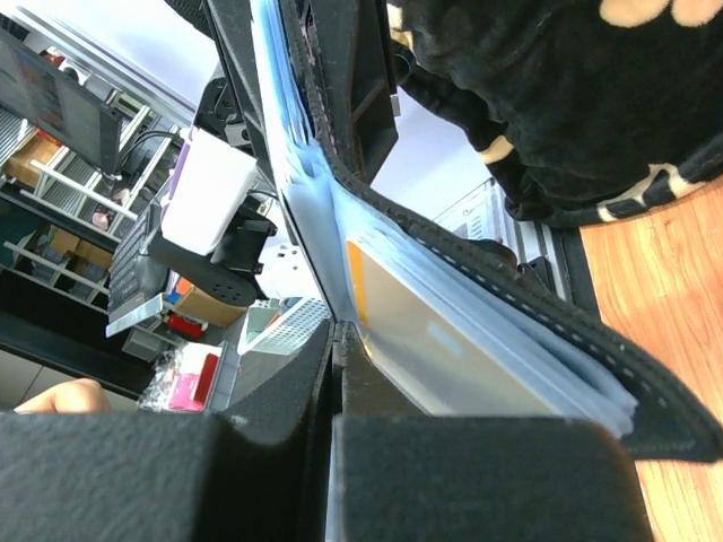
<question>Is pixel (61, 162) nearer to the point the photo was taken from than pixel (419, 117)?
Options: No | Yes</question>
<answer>No</answer>
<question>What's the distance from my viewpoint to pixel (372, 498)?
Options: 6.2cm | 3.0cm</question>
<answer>3.0cm</answer>
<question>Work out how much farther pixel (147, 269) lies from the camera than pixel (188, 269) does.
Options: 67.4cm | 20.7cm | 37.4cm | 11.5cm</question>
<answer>11.5cm</answer>
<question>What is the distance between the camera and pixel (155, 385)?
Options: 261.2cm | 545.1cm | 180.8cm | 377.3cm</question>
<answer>377.3cm</answer>
